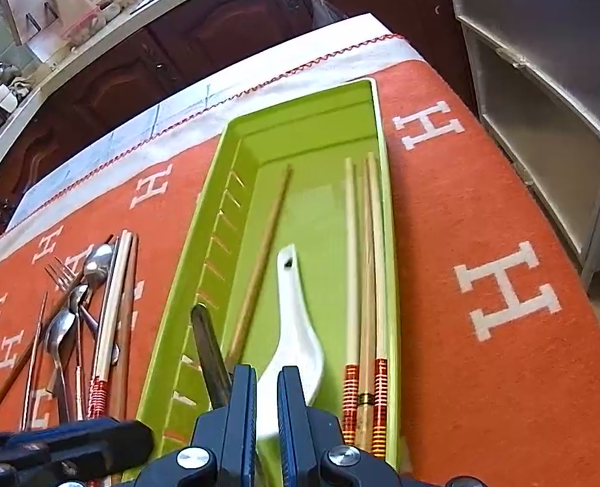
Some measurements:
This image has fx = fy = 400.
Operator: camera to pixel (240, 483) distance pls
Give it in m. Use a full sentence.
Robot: The depth of pixel (240, 483) is 0.069 m.
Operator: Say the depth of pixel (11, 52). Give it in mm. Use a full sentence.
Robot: The z-distance from the camera to pixel (11, 52) is 903 mm.
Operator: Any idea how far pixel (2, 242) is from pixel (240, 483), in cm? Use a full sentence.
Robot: The segment joining pixel (2, 242) and pixel (240, 483) has a length of 64.6 cm.
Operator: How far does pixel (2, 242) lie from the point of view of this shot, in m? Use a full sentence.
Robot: In camera coordinates, pixel (2, 242) has a depth of 0.515 m.
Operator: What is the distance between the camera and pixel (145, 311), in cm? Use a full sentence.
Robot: The camera sees pixel (145, 311) at a depth of 27.4 cm.
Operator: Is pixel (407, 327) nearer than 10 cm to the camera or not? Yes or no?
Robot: no
